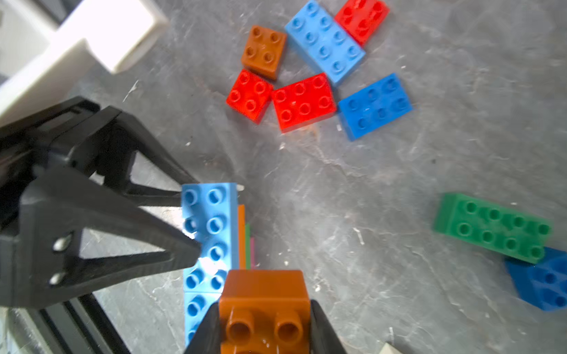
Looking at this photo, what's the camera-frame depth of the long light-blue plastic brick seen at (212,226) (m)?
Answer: 0.136 metres.
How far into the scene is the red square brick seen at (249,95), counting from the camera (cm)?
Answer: 19.9 centimetres.
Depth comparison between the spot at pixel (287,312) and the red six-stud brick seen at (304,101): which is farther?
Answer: The red six-stud brick seen at (304,101).
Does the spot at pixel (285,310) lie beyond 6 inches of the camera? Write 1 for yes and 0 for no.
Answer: 0
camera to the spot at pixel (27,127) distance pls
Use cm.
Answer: 9.6 centimetres.
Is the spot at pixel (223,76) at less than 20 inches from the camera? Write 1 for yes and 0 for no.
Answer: 1
